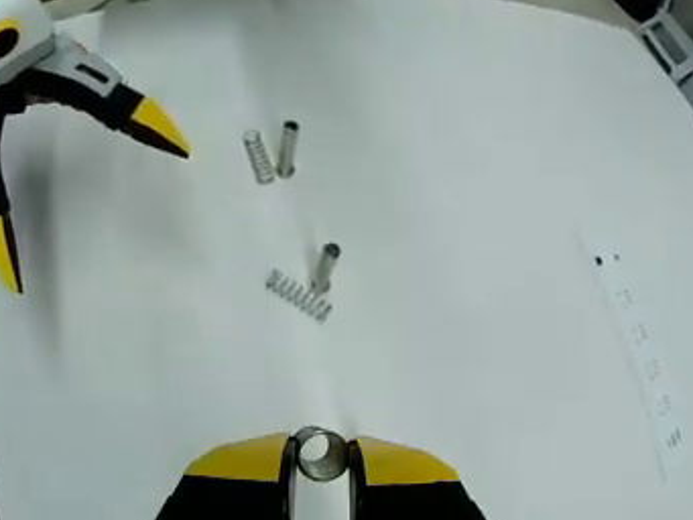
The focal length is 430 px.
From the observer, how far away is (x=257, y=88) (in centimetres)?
40.6

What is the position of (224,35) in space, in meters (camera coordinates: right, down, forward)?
(-0.138, -0.262, 0.437)

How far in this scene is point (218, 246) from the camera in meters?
0.32

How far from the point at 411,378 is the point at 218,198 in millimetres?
210

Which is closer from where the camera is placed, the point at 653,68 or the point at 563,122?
the point at 563,122

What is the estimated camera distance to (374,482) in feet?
0.29

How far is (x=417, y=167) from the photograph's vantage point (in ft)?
1.31

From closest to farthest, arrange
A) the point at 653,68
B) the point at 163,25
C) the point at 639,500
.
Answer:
the point at 639,500 < the point at 163,25 < the point at 653,68

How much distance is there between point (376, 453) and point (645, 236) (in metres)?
0.50

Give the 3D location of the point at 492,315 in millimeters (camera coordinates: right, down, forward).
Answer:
(124, 47, 346)

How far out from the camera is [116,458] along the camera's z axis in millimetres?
238

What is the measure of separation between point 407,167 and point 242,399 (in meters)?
0.25

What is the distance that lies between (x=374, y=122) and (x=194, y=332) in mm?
265

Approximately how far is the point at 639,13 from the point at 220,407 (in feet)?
15.04

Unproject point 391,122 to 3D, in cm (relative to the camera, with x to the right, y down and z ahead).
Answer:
(4.7, -13.9, 41.9)

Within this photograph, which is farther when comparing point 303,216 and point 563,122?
point 563,122

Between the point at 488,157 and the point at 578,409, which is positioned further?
the point at 488,157

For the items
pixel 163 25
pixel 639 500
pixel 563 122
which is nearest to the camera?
pixel 639 500

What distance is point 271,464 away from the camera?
90 millimetres

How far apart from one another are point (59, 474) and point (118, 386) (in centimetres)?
8.2

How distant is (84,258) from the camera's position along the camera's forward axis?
0.29 m

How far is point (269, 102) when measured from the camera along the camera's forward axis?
40.0 cm

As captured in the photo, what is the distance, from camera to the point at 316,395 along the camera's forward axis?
0.950 ft
